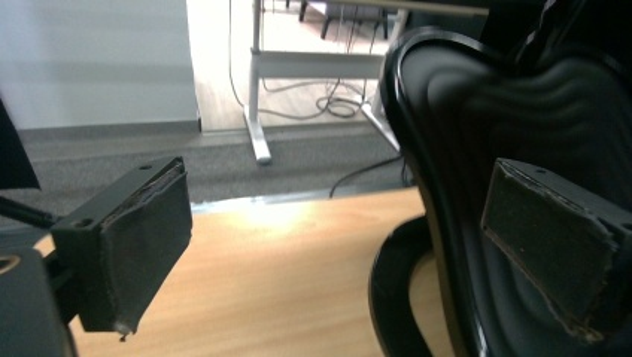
The white desk leg at [252, 112] or the black shelf at [477, 127], which one's closer? The black shelf.
Tell me if the spot at [356, 177] is farther away than the spot at [558, 26]. Yes.
Compute the norm of the vector from the white desk leg at [252, 112] to the black shelf at [477, 127]. Round it. About 1.5 meters.
So how far away from us is the spot at [93, 146] in this picture? Round it. About 1.4 meters.
As seen in the photo, which lies farther from the camera: the spot at [178, 142] or the spot at [331, 341]? The spot at [178, 142].
Would you say the spot at [193, 296] sits under 0.16 meters away from the camera? No.
